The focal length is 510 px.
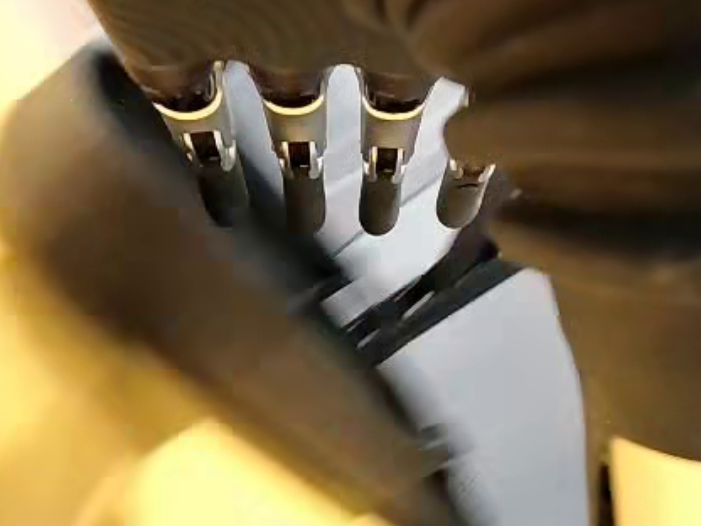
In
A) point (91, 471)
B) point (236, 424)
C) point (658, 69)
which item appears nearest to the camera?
point (658, 69)

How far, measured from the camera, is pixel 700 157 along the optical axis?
41mm

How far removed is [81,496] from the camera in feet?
0.398

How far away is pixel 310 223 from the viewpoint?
18.3cm

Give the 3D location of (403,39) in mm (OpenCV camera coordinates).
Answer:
(7, -27, 66)

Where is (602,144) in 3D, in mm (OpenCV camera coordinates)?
(22, -10, 44)

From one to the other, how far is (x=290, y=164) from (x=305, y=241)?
95mm

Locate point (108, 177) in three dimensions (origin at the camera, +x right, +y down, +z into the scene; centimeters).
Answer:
(-6.3, -2.2, 13.5)

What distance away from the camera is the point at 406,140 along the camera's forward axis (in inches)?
6.04

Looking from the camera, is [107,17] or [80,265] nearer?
[107,17]

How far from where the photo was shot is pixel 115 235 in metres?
0.140

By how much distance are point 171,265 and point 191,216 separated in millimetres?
16

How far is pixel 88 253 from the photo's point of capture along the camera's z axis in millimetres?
143

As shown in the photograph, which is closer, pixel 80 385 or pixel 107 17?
pixel 107 17

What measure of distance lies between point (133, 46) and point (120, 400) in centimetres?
10.0

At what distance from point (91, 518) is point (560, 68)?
136 millimetres

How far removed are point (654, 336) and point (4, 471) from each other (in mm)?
131

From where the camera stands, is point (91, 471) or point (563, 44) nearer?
point (563, 44)

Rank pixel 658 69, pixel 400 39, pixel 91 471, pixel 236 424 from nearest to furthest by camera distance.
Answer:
pixel 658 69, pixel 400 39, pixel 91 471, pixel 236 424

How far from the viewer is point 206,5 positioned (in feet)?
0.244

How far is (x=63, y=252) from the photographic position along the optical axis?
0.145m

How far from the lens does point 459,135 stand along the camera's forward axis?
0.060 m

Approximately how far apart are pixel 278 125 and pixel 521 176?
0.316ft
